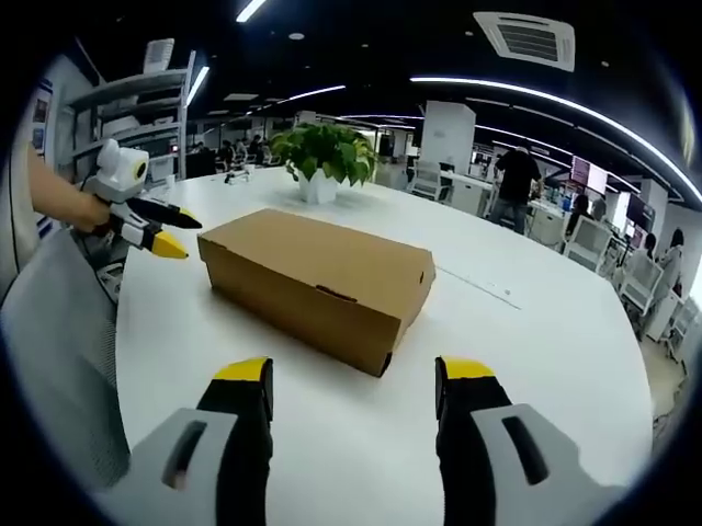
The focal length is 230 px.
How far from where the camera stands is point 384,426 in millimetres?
169

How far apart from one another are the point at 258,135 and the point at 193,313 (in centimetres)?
690.4

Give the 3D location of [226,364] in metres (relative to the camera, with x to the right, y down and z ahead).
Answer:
(-0.137, 0.116, 0.208)

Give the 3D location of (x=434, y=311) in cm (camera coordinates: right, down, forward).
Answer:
(12.5, 8.0, 32.7)

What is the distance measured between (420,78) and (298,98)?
3.572 meters

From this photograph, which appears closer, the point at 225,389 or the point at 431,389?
the point at 225,389

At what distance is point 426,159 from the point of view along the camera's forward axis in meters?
5.155

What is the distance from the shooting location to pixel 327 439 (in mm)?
154

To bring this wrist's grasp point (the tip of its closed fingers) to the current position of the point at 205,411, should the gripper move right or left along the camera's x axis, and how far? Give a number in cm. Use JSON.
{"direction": "left", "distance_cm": 6.0}

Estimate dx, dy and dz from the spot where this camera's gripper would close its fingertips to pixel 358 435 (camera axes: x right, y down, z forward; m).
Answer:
(-0.006, 0.100, 0.032)

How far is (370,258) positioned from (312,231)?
0.337ft

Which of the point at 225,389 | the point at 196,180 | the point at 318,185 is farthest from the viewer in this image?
the point at 196,180

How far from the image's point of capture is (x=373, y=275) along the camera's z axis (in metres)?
0.230

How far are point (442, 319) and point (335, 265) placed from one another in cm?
18.5

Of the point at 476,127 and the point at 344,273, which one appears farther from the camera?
the point at 476,127

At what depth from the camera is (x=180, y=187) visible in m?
1.049

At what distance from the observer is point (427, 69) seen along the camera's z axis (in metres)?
2.903

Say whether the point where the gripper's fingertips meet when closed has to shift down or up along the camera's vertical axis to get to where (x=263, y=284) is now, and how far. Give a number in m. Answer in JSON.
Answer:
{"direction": "up", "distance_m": 0.027}

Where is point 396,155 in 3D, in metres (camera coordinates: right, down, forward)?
(1.203, -2.796, 5.699)

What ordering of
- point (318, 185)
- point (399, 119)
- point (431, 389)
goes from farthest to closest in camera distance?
1. point (399, 119)
2. point (318, 185)
3. point (431, 389)

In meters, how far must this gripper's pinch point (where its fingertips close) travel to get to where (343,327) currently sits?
0.085

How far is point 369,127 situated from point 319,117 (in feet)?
4.983

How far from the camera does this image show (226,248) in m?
0.256

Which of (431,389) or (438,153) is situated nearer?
(431,389)

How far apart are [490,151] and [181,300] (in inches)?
264.75

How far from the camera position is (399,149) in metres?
5.640

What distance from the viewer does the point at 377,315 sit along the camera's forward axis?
0.605 ft
